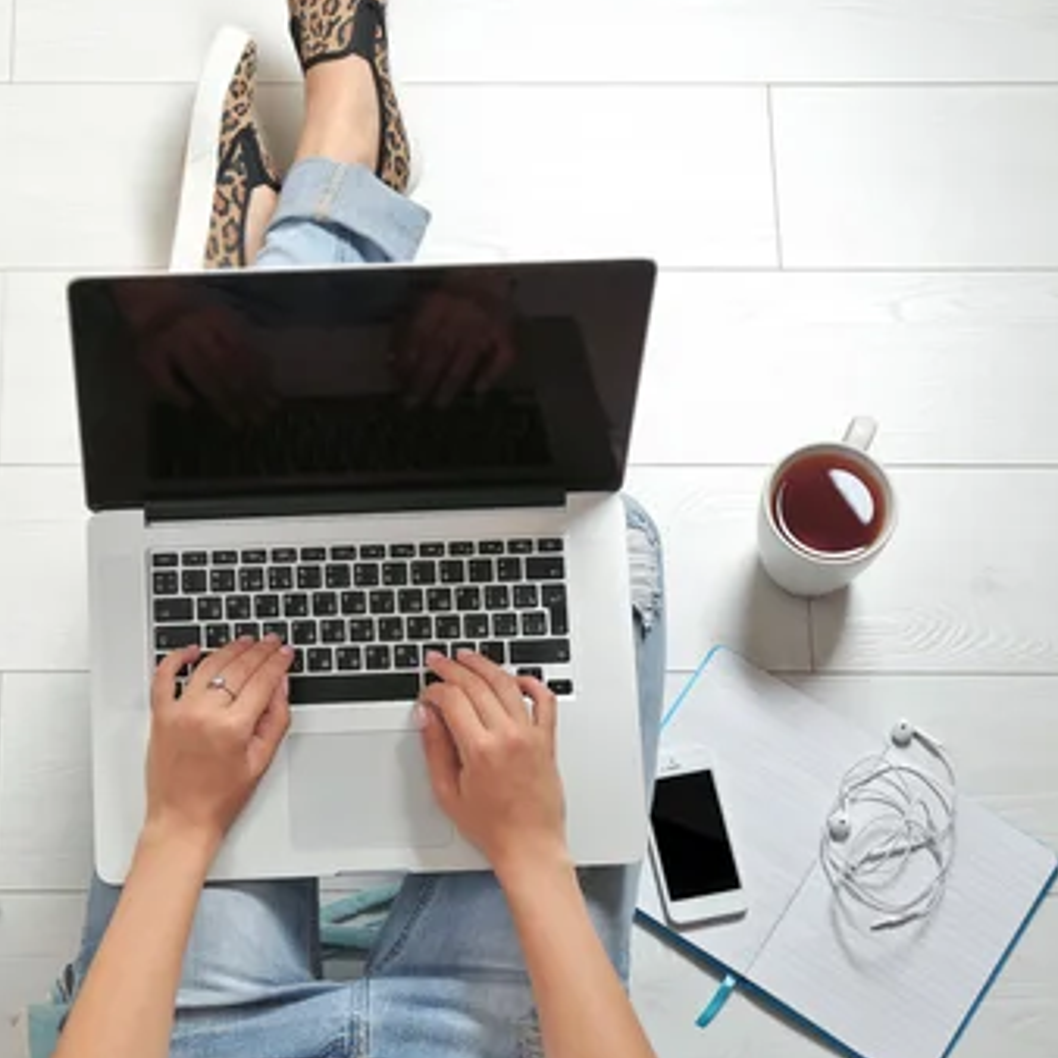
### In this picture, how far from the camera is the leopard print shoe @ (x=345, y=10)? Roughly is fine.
Measured from the camera, the leopard print shoe @ (x=345, y=10) is 6 feet away.

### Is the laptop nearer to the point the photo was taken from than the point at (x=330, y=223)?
Yes

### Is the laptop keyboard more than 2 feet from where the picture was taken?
Yes

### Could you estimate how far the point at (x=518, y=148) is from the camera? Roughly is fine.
The point at (x=518, y=148) is at a depth of 6 feet.

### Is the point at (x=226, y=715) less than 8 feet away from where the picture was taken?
Yes

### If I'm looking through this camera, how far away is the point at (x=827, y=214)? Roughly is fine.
In this image, the depth of the point at (x=827, y=214) is roughly 6 feet.

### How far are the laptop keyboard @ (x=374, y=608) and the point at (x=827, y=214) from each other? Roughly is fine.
Straight-line distance, the laptop keyboard @ (x=374, y=608) to the point at (x=827, y=214): 2 feet.

